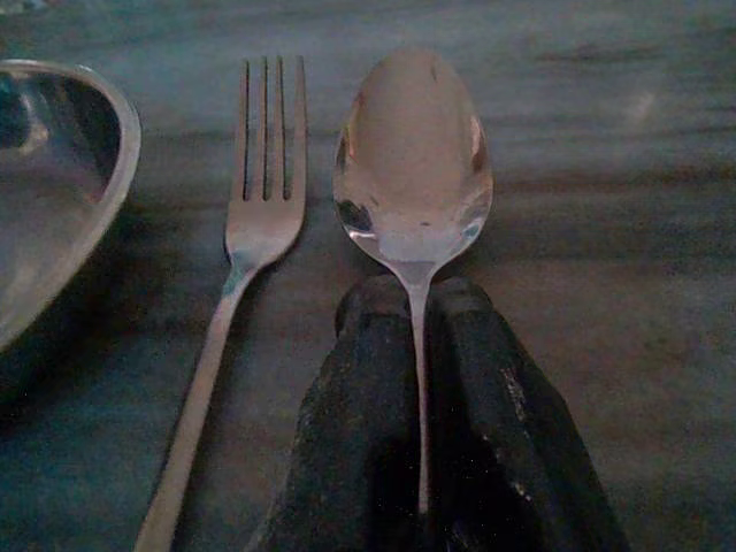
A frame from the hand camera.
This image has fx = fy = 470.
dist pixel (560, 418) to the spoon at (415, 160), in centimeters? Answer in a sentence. Measured in 3D, the distance from pixel (560, 418) to the spoon at (415, 160) is 7.5 centimetres.
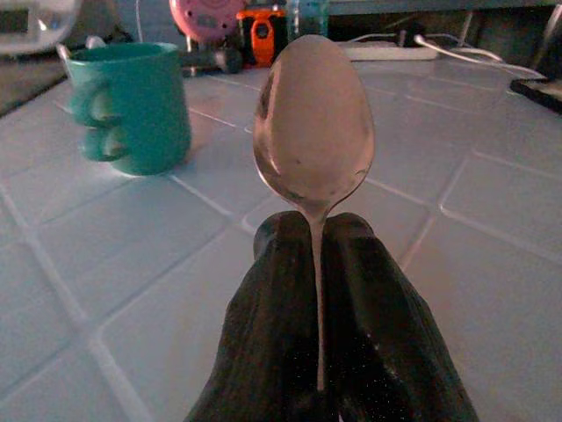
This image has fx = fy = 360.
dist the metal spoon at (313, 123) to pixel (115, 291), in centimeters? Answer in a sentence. Measured in 3D, the distance from the metal spoon at (313, 123) to pixel (115, 291) is 13.5 centimetres.
